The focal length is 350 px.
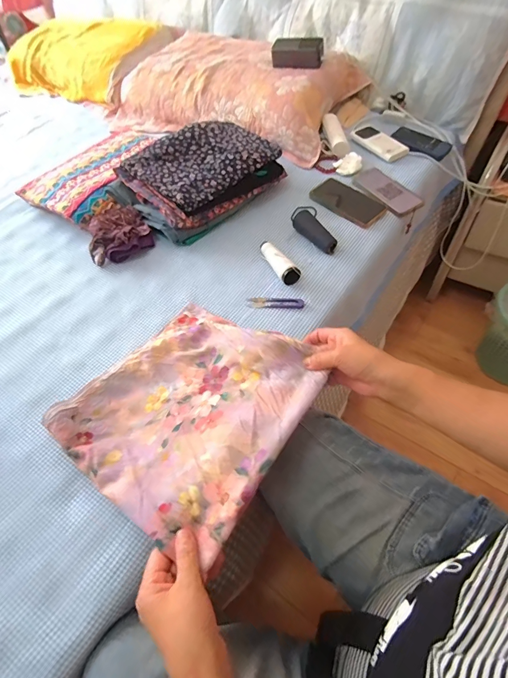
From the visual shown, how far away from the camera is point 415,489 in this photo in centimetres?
44.9

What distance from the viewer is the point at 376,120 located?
947mm

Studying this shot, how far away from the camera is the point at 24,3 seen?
170.4cm

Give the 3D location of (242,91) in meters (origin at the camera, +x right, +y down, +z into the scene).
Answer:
(-0.029, -0.633, 0.898)

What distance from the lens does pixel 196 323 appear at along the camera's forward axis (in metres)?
0.59

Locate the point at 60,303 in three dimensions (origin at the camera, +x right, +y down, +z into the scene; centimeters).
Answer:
(-35.0, -6.3, 63.5)

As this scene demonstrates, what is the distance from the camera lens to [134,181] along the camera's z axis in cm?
72.2

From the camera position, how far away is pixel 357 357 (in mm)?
426

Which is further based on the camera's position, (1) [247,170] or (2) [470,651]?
(1) [247,170]

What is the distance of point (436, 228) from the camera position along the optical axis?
1.04 meters

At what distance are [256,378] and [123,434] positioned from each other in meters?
0.20

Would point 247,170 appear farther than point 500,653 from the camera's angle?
Yes

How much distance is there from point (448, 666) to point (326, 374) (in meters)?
0.28

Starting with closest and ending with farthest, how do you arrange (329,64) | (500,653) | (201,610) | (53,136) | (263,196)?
(500,653) → (201,610) → (263,196) → (329,64) → (53,136)

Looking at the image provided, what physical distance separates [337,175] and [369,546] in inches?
29.72

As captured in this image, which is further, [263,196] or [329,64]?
[329,64]

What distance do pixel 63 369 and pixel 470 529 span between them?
603 mm

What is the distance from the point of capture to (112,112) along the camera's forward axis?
43.03 inches

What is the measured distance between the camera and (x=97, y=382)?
0.52m

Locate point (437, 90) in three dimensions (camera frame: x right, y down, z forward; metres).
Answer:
(0.479, -0.648, 0.918)

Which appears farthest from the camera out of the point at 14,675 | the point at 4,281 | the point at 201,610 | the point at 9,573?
the point at 4,281

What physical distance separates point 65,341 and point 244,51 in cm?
92.4

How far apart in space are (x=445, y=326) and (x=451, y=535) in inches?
36.12
